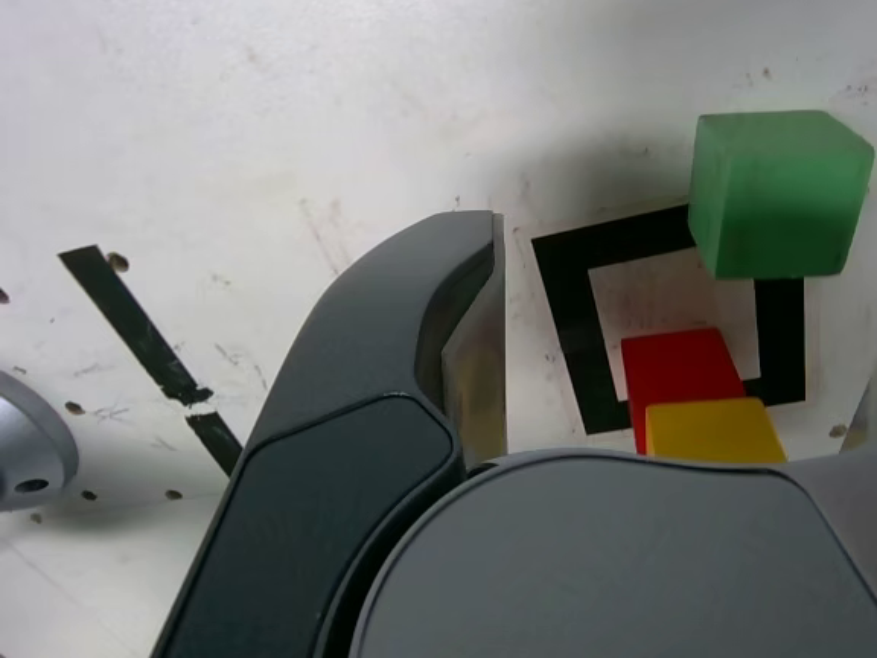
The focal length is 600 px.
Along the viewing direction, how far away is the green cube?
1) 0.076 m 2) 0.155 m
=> 2
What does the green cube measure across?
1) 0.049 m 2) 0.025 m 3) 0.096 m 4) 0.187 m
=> 1
